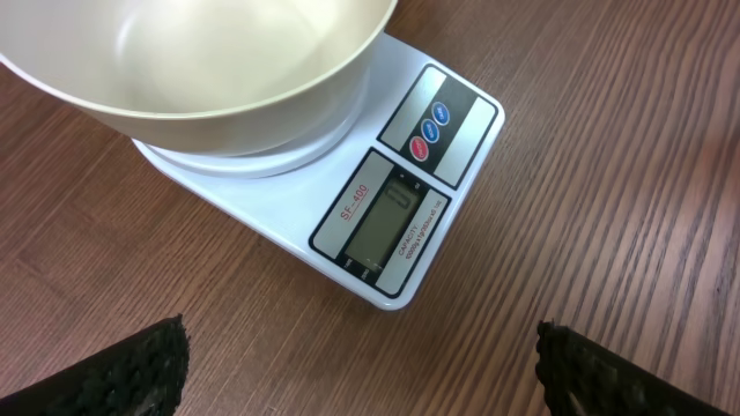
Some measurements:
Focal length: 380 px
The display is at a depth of 0.208 meters.
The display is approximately 0.020 meters in width.
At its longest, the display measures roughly 0.051 meters.
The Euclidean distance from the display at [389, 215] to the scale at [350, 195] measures 0.024 meters.
